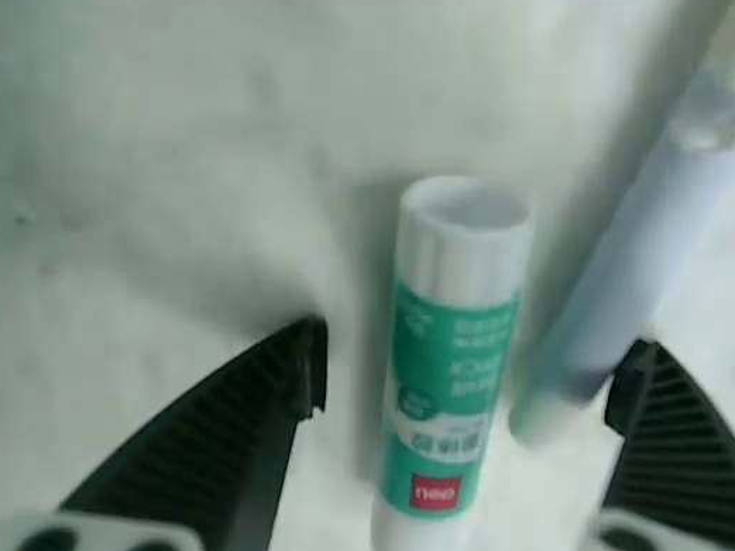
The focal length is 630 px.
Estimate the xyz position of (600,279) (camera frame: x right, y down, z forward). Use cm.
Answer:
(4.3, 0.1, 11.8)

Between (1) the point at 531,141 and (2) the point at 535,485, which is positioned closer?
(1) the point at 531,141

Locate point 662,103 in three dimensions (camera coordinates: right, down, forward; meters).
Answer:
(0.048, -0.028, 0.104)

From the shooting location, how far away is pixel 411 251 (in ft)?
0.346

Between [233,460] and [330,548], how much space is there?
0.084 metres

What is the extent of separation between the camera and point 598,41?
9.8cm

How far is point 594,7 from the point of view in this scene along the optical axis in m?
0.096

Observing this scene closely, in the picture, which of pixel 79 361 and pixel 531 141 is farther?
pixel 79 361

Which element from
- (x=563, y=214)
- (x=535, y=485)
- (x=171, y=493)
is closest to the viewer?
(x=171, y=493)

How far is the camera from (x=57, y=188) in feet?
0.380

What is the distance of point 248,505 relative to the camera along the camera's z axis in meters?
0.092

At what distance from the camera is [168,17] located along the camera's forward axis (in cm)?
9.9

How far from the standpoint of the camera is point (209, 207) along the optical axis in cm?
11.7

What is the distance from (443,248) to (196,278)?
0.052 metres

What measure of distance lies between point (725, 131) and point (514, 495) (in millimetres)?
94

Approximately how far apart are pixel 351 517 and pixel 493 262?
0.291 ft

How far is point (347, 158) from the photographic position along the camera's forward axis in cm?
11.0
